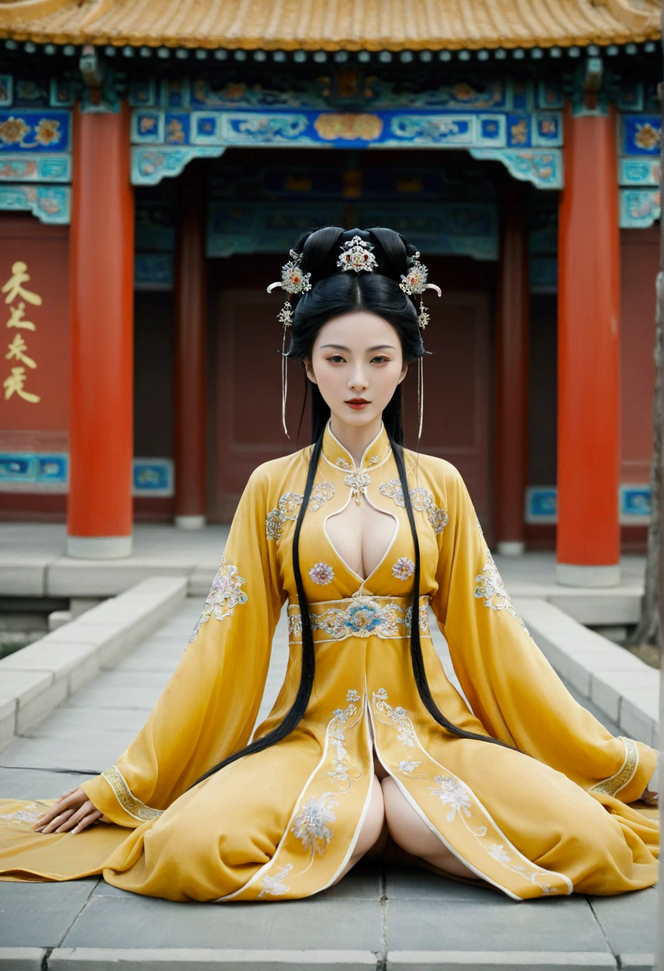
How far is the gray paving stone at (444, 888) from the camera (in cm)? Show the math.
Edge pixels: (388, 893), (516, 900)
Actual size: about 29.8 cm
Apparent size = sqrt((516 - 388)^2 + (900 - 893)^2) = 128 px
Focal length: about 1020 px
Distance = focal length * actual size / apparent size = 1020 * 29.8 / 128 = 237.5 cm
